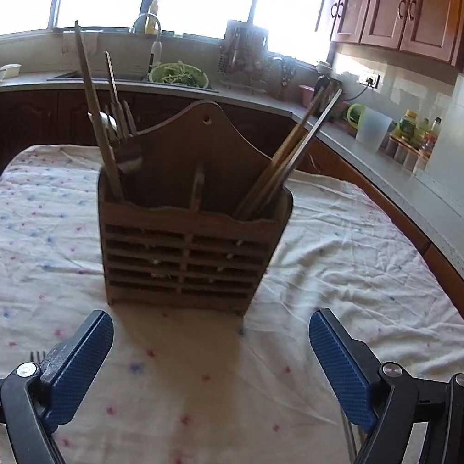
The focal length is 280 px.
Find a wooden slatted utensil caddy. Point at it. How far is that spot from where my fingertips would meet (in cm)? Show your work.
Where the fingertips would meet: at (207, 309), depth ≈ 13.1 cm
Wooden slatted utensil caddy: at (172, 243), depth ≈ 22.1 cm
Forward = object depth − fingertip depth = 22.1 − 13.1 = 9.0 cm
Right of the fingertips ≈ -2.8 cm
Down from the fingertips ≈ -2.8 cm
Total distance = √(forward² + right² + down²) = √(9.0² + (-2.8)² + (-2.8)²) = 9.8 cm
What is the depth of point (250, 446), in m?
0.17
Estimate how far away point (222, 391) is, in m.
0.21
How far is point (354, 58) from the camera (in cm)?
142.2
